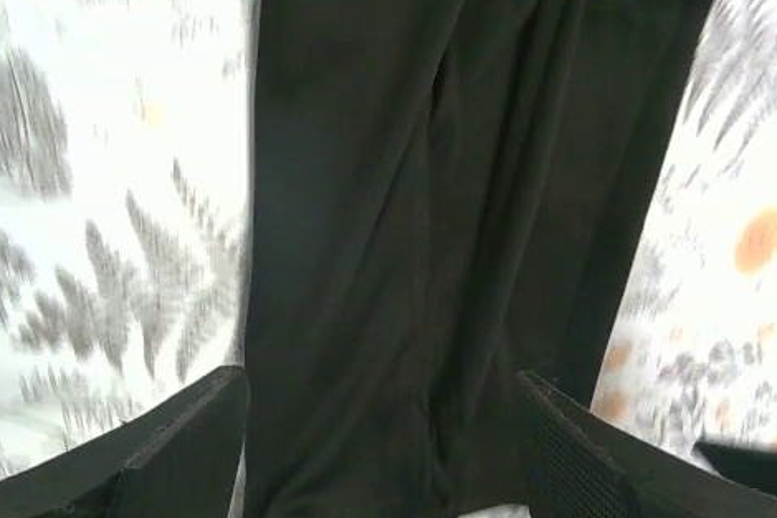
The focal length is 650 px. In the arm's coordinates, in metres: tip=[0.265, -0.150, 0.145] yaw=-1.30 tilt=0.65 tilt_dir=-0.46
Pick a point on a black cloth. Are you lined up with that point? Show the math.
Black cloth: at (475, 60)
Spot straight below the gripper: (228, 232)
Offset right in the picture ≈ 0.101 m
Offset up in the picture ≈ 0.061 m
Picture right, in the arm's axes = (cos(yaw), sin(yaw)) = (cos(-1.30), sin(-1.30)) = (0.267, -0.964)
Picture up, in the arm's axes = (-sin(yaw), cos(yaw)) = (0.964, 0.267)
Move = offset right × picture right + offset up × picture up = 0.101 × (0.267, -0.964) + 0.061 × (0.964, 0.267) = (0.086, -0.081) m
New position = tip + move = (0.265, -0.150) + (0.086, -0.081) = (0.351, -0.231) m
Length of the move = √(0.086² + (-0.081)²) = 0.118 m
Lined up (within 0.02 m)? 0.118 ≥ 0.02, so no
